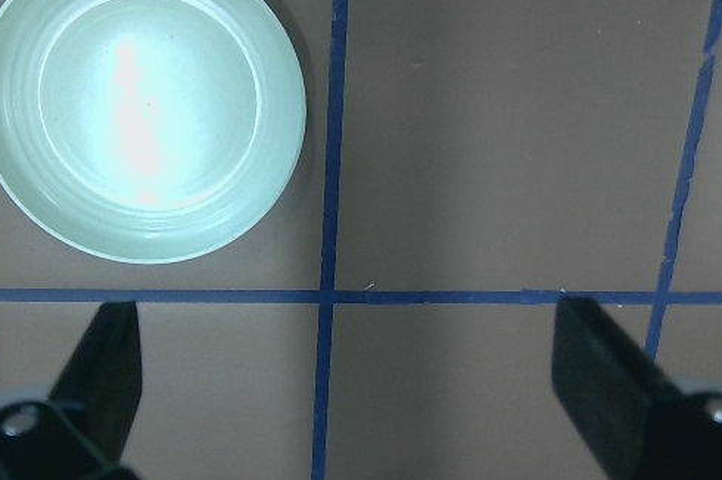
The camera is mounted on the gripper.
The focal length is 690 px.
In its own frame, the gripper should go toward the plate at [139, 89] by 4.5 in to the left and 0.7 in up.
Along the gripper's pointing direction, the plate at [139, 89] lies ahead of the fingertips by 10.8 in.
